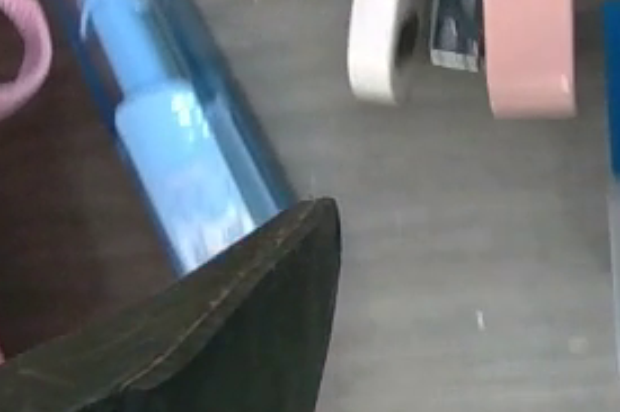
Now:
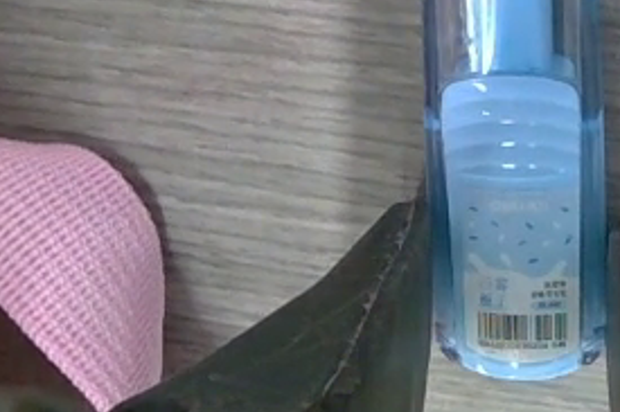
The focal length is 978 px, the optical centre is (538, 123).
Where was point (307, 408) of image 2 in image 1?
on the gripper
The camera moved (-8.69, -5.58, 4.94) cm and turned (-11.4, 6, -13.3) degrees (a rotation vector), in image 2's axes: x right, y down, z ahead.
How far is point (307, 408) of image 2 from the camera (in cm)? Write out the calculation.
In image 1: it moves with the camera, so can't triangulate
Depth ≈ 7.4 cm
